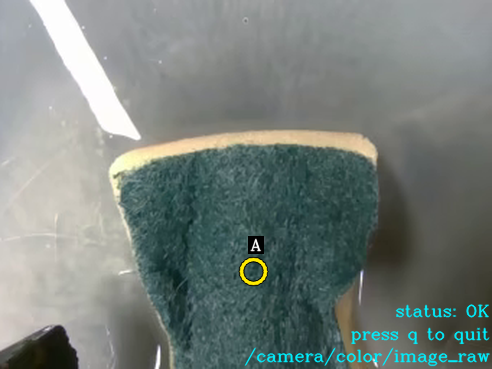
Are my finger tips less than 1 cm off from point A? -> no
